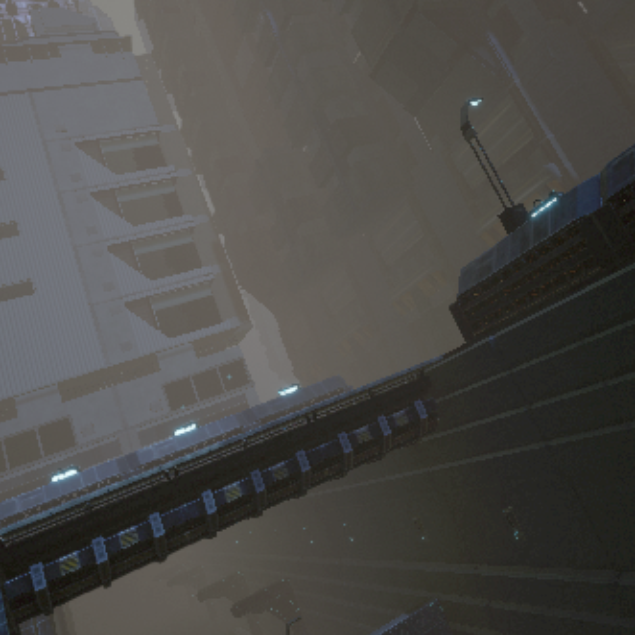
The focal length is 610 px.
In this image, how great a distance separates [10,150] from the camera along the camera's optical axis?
58.2m

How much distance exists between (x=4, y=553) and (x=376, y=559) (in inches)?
675

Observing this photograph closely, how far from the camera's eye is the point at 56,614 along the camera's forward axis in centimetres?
4043

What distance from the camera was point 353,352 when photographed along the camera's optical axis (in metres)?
54.4

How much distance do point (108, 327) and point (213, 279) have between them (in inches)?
436

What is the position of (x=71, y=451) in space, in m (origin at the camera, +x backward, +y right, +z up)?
(-52.69, -20.29, -10.62)

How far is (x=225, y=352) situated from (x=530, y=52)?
3927 centimetres

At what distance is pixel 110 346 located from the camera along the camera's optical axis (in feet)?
184

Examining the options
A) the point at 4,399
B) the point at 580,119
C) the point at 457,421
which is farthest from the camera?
the point at 4,399

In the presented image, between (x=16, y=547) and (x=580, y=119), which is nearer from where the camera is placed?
(x=16, y=547)

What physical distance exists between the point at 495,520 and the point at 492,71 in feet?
75.7

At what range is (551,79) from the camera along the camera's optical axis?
29.2 metres

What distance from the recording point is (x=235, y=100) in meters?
64.8

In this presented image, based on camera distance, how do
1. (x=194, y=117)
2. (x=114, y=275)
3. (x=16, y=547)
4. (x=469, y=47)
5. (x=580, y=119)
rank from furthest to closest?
(x=194, y=117) > (x=114, y=275) > (x=469, y=47) > (x=580, y=119) > (x=16, y=547)

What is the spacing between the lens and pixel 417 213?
41.4m

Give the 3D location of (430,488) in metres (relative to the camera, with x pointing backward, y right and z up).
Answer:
(-21.21, 3.70, -5.39)

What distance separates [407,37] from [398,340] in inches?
954

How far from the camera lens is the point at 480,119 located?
3408 cm

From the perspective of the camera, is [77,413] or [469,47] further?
[77,413]

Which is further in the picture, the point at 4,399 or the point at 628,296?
the point at 4,399

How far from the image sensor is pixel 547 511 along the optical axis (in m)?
16.7

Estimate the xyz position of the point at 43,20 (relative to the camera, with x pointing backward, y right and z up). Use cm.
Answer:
(-6701, -3208, 3483)

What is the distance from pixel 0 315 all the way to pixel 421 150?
3869 cm
